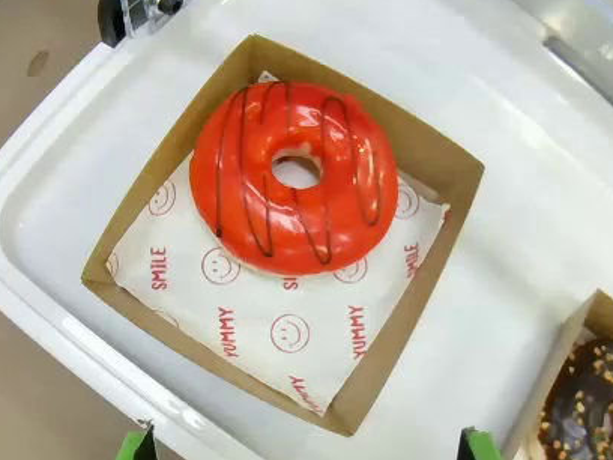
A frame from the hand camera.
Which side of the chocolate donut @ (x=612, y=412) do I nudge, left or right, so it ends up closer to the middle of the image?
right

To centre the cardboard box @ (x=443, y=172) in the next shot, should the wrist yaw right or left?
right

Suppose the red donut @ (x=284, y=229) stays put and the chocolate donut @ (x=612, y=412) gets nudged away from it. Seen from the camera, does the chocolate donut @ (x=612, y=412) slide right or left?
right

